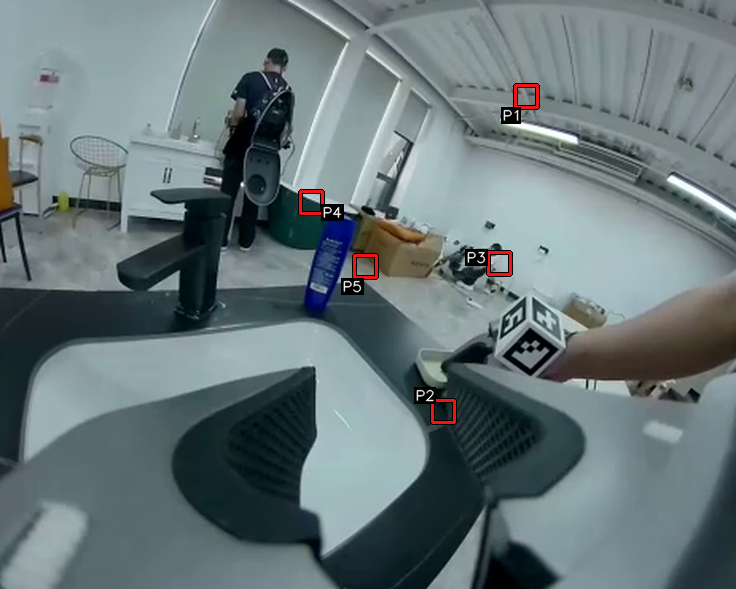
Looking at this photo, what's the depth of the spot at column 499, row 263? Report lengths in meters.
4.30
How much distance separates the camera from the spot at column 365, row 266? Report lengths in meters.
2.92
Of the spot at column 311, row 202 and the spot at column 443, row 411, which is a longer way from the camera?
spot at column 311, row 202
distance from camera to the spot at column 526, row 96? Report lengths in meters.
1.96
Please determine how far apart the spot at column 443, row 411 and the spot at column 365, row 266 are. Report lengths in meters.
2.62
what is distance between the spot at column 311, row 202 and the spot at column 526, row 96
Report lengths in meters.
2.96
